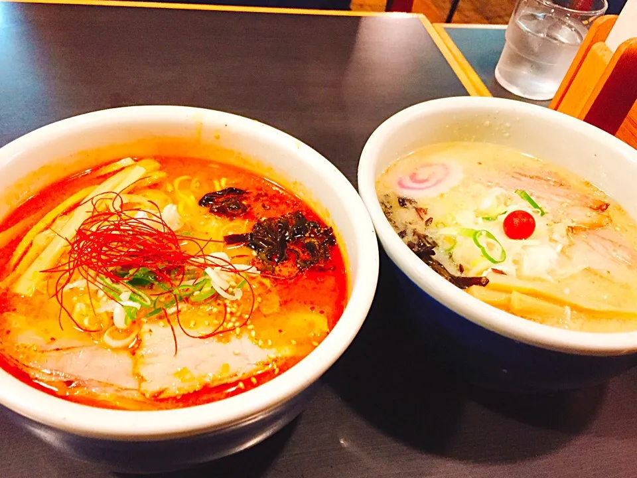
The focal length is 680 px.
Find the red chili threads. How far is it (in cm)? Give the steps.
Position in the image: (136, 254)
Edge pixels: (70, 240), (253, 294)
Apparent size = sqrt((253 - 70)^2 + (294 - 240)^2) = 191 px
True size: about 9.7 cm
Distance from the camera = focal length * true size / apparent size = 680 * 9.7 / 191 = 34.5 cm
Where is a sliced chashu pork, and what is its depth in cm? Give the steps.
Position in the image: (219, 353)
Edge pixels: (136, 370), (327, 332)
Apparent size = sqrt((327 - 136)^2 + (370 - 332)^2) = 195 px
True size: about 9.1 cm
Distance from the camera = focal length * true size / apparent size = 680 * 9.1 / 195 = 31.7 cm
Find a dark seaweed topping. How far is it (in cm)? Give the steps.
Position in the image: (287, 240)
Edge pixels: (223, 238), (335, 243)
Apparent size = sqrt((335 - 223)^2 + (243 - 238)^2) = 112 px
True size: about 6.0 cm
Distance from the camera = focal length * true size / apparent size = 680 * 6.0 / 112 = 36.4 cm
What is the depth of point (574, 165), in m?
0.427
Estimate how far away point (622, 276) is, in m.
0.385
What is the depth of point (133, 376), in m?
0.308
